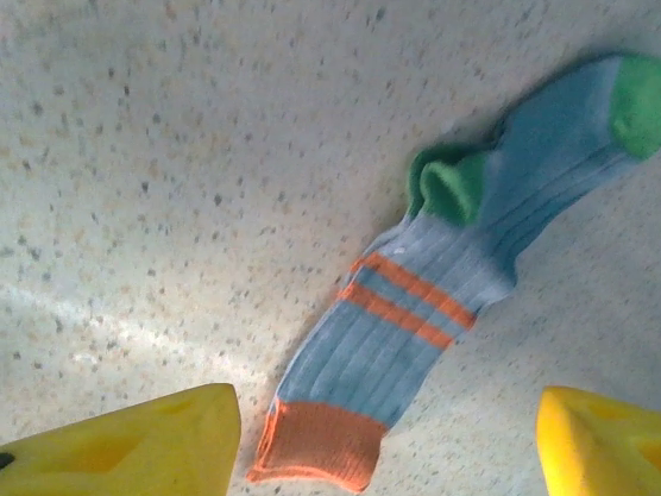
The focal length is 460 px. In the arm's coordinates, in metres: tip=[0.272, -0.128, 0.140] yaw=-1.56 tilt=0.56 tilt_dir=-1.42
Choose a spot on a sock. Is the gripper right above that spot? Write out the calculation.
Sock: pixel (419, 287)
Going straight down, the gripper lands at: (226, 220)
Error right in the picture ≈ 0.091 m
Error up in the picture ≈ -0.053 m
Picture right, in the arm's axes = (cos(yaw), sin(yaw)) = (cos(-1.56), sin(-1.56)) = (0.011, -1.000)
Picture up, in the arm's axes = (-sin(yaw), cos(yaw)) = (1.000, 0.011)
Move = error right × picture right + error up × picture up = 0.091 × (0.011, -1.000) + (-0.053) × (1.000, 0.011) = (-0.052, -0.092) m
New position = tip + move = (0.272, -0.128) + (-0.052, -0.092) = (0.220, -0.220) m
Length of the move = √((-0.052)² + (-0.092)²) = 0.106 m
Lined up (within 0.02 m)? 0.106 ≥ 0.02, so no
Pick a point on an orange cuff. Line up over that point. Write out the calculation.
Orange cuff: pixel (321, 441)
Going straight down, the gripper lands at: (226, 220)
Error right in the picture ≈ 0.030 m
Error up in the picture ≈ -0.129 m
Picture right, in the arm's axes = (cos(yaw), sin(yaw)) = (cos(-1.56), sin(-1.56)) = (0.011, -1.000)
Picture up, in the arm's axes = (-sin(yaw), cos(yaw)) = (1.000, 0.011)
Move = error right × picture right + error up × picture up = 0.030 × (0.011, -1.000) + (-0.129) × (1.000, 0.011) = (-0.129, -0.031) m
New position = tip + move = (0.272, -0.128) + (-0.129, -0.031) = (0.143, -0.159) m
Length of the move = √((-0.129)² + (-0.031)²) = 0.133 m
Lined up before the move (within 0.02 m)? 0.133 ≥ 0.02, so no
